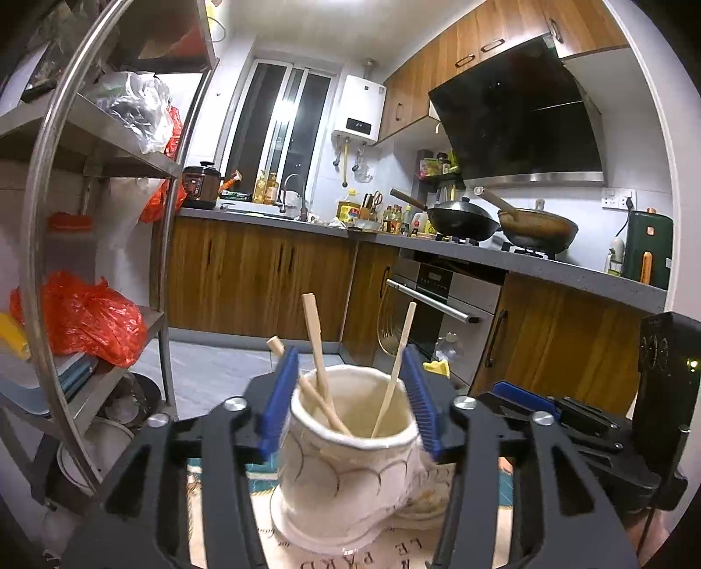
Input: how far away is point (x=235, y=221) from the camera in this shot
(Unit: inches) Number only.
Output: 52.4
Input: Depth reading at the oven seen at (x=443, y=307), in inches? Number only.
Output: 29.0
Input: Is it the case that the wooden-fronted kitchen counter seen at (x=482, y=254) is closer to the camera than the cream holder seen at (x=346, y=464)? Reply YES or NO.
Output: NO.
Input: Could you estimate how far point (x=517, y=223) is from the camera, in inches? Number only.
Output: 29.0
